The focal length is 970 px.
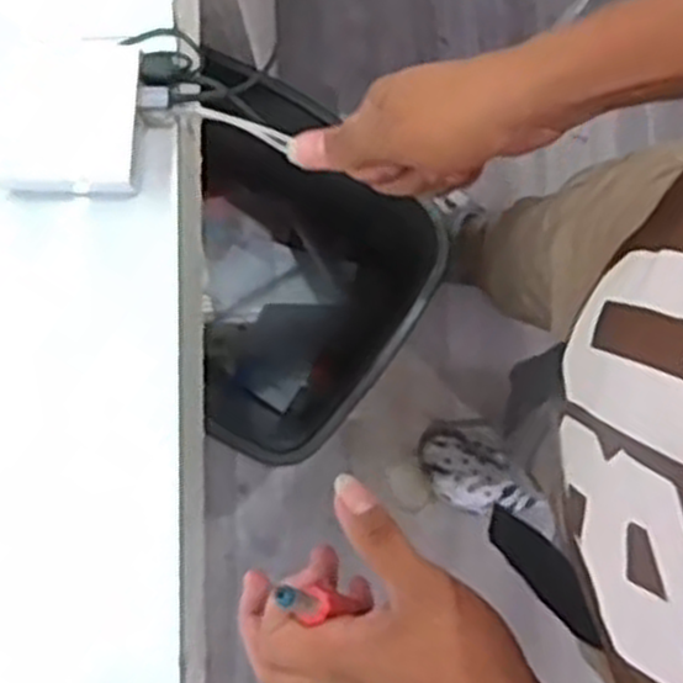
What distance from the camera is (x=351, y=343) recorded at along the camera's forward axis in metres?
1.279

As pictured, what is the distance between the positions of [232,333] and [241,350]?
43mm

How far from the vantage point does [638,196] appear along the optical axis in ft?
2.066

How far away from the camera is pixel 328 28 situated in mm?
1369

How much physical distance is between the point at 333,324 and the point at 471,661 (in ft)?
2.721

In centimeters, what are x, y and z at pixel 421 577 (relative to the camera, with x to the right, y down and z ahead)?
(3.8, 10.9, 48.3)

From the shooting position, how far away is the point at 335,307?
4.193 feet

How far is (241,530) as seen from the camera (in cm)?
135.5

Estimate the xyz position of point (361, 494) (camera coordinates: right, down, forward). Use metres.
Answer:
(0.010, 0.073, 0.499)

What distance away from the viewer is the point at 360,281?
1.314 meters

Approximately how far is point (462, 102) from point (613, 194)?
0.239 metres

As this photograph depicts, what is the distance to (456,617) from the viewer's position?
476mm

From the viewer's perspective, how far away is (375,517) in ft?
1.629

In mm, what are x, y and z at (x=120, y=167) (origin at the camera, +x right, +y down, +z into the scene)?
(-132, -105, 574)

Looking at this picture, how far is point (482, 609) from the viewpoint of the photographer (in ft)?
1.579
